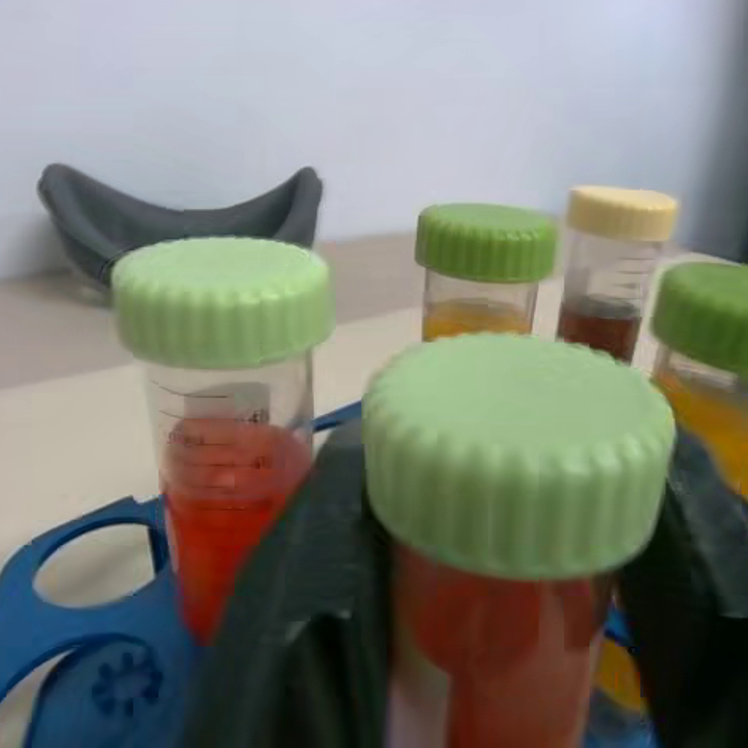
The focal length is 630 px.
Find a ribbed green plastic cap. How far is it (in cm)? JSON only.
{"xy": [520, 447], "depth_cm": 5.9}
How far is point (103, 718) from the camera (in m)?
0.12
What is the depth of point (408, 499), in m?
0.06
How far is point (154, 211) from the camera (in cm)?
46.8
